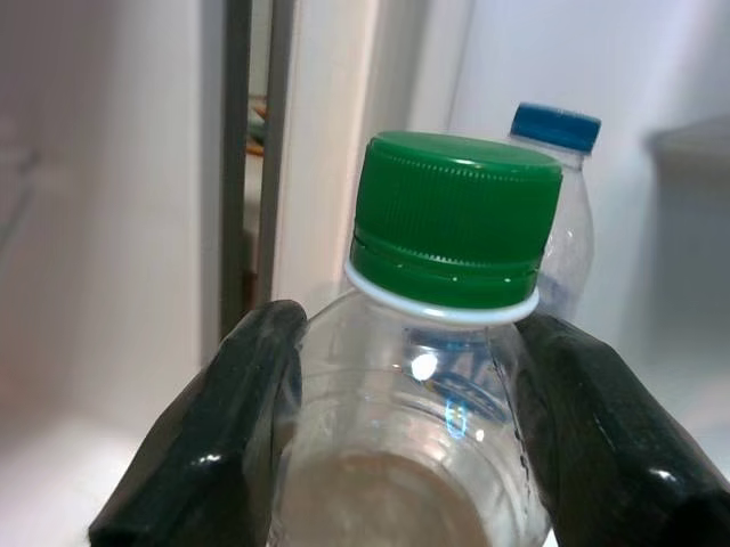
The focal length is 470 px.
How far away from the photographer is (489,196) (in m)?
0.062

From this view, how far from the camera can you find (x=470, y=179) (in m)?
0.062

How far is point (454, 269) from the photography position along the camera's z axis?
0.220ft

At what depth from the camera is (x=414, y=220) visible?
66 mm

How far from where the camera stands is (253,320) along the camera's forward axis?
8.7 centimetres

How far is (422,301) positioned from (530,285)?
0.019 m

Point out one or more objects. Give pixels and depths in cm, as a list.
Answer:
- green-capped bottle [451,296]: 7.0 cm

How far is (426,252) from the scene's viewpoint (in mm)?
67

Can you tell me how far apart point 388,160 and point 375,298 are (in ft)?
0.073

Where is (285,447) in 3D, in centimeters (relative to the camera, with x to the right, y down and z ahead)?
(-1.6, 3.3, 8.9)

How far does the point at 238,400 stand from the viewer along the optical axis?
64mm

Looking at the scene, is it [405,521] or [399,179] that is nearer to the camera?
[399,179]

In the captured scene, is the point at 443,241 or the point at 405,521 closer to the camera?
the point at 443,241

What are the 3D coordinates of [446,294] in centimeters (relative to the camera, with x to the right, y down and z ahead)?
(1.2, 0.3, 7.0)

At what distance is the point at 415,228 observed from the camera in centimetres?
6.6
